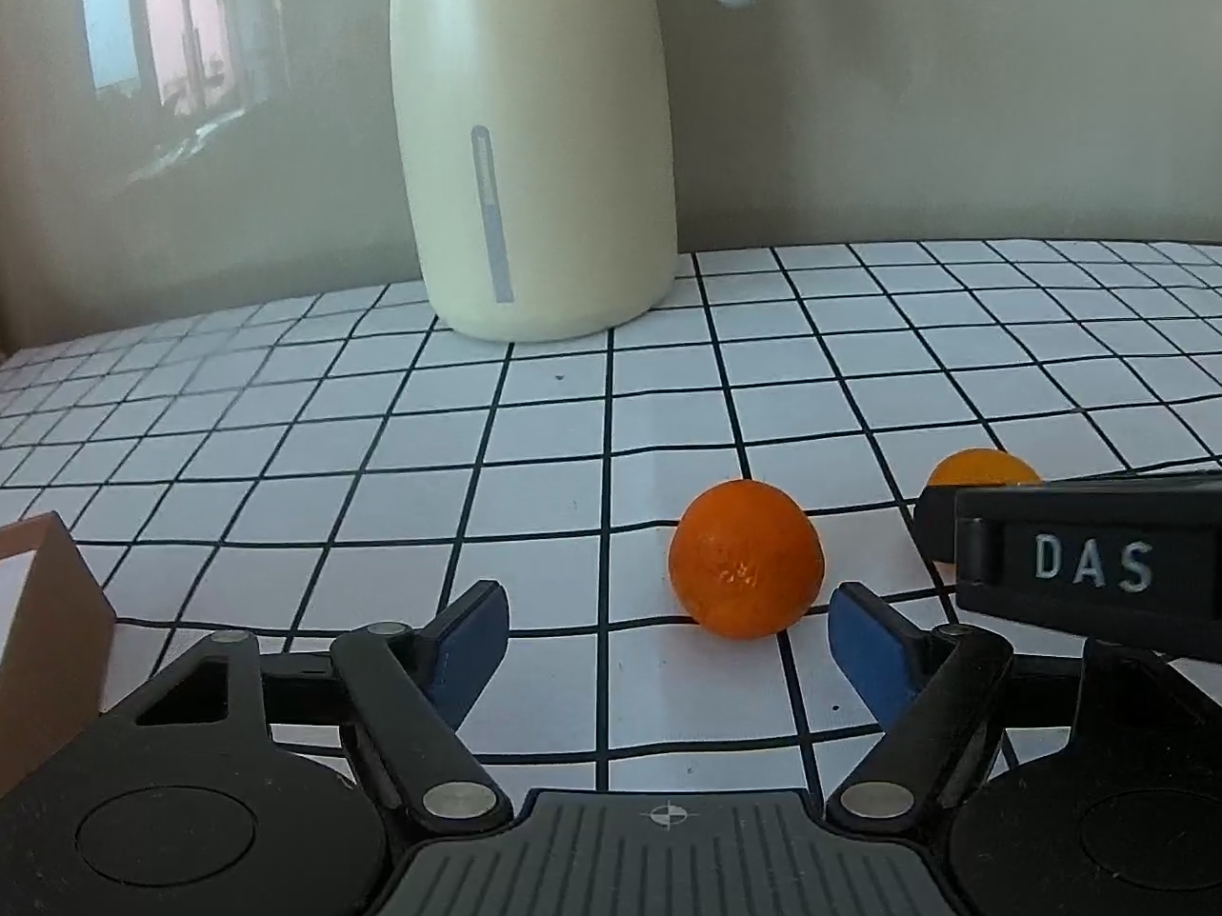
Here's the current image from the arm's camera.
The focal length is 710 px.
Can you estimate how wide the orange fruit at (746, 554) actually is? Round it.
4 centimetres

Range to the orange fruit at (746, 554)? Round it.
16 centimetres

